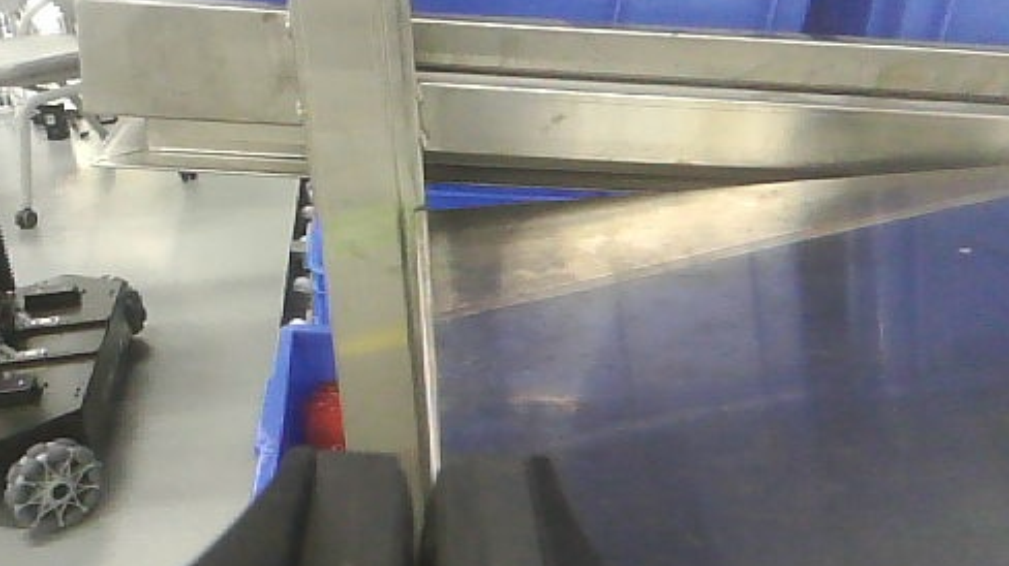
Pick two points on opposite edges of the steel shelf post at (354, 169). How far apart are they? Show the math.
True size ≈ 6.4 cm
Edge pixels: (310, 173), (422, 164)
Apparent size = √((422 − 310)² + (173 − 164)²) = 112 px
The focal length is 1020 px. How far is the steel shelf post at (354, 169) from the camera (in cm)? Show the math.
Depth = focal length × true size ÷ apparent size = 1020 × 6.4 ÷ 112 = 58.3 cm
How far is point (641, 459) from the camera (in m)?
0.352
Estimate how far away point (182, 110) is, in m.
0.620
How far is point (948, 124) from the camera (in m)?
0.597
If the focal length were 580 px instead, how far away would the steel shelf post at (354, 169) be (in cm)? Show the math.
Depth = focal length × true size ÷ apparent size = 580 × 6.4 ÷ 112 = 33.1 cm
